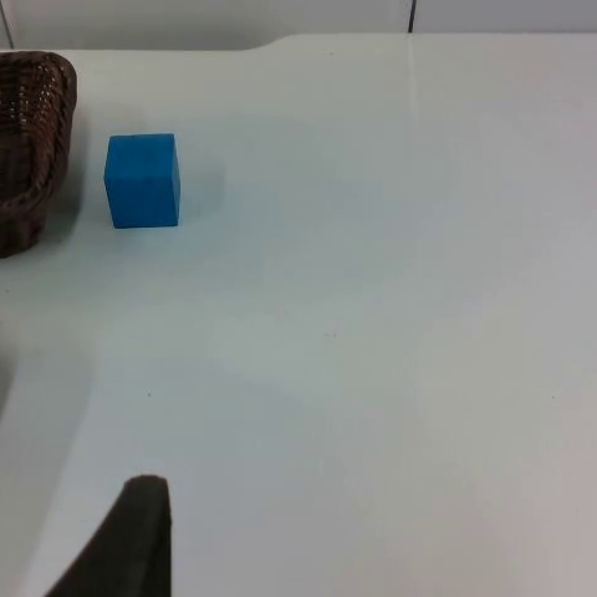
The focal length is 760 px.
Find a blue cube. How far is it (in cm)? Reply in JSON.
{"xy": [143, 180], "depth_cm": 53.7}
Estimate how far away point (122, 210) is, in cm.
55.8
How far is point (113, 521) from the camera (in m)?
0.096
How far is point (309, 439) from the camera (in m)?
0.444
